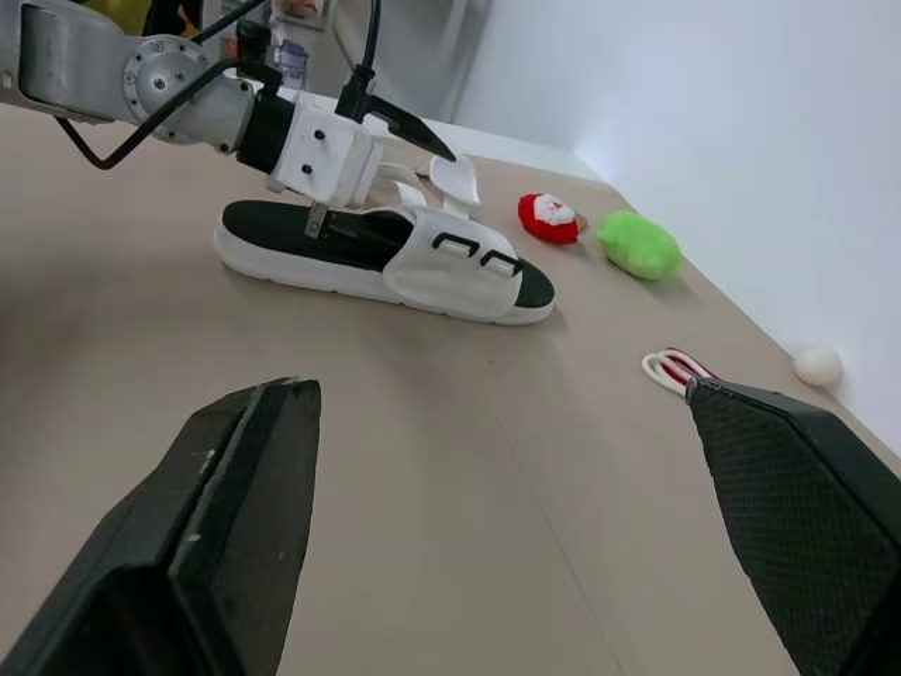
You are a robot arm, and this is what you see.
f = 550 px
For my lab report, what is the width of the white velcro strap near (442, 271) in centimeters? Round it. Write numbers in words.
Answer:
Seven centimetres
What's the distance to the white velcro strap near (442, 271) from the camera position in centimeters? Round it. Write numbers in words.
Answer:
Forty centimetres
